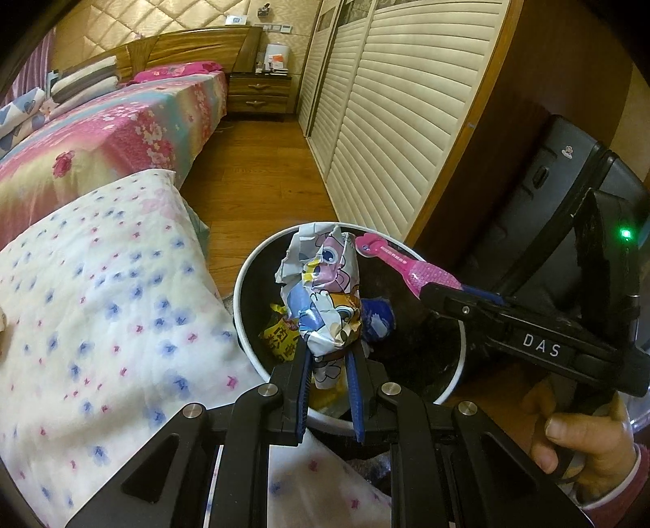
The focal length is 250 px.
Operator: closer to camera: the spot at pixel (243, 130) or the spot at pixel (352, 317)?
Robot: The spot at pixel (352, 317)
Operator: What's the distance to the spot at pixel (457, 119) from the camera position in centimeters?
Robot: 35.7 cm
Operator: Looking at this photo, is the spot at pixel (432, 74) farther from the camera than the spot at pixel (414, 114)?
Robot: No
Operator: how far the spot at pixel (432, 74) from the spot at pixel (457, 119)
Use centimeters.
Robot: 16.2 cm
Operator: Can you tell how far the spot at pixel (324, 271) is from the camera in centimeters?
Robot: 11.3 cm
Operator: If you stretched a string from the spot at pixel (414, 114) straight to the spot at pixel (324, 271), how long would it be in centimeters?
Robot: 57.8 cm
